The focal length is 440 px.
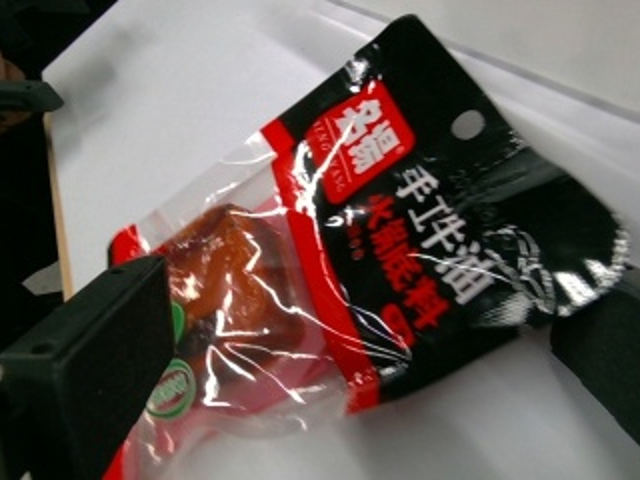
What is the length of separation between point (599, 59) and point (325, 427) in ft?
0.44

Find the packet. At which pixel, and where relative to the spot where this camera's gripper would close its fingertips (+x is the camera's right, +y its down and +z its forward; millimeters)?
[381,219], offset (7, -12, 7)

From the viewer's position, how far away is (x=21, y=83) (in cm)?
29.1

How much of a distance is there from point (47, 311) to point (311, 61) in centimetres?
44.2

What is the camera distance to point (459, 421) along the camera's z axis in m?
0.10

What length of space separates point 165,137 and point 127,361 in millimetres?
200

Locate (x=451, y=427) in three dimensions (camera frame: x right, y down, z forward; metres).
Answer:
(0.031, 0.044, 0.103)

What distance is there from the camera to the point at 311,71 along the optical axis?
20.7 centimetres

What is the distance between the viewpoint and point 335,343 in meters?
0.11

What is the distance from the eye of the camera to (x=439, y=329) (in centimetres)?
9.7

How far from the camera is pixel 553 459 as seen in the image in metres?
0.09

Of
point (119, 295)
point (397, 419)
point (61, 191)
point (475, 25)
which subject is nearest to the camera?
point (119, 295)

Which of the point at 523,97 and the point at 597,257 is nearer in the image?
the point at 597,257

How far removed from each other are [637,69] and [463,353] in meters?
0.10

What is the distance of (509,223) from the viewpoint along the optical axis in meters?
0.10

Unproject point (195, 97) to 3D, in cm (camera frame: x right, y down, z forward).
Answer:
(-7.3, -8.4, 25.4)

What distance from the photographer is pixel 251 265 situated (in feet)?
0.43

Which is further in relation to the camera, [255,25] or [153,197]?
[255,25]
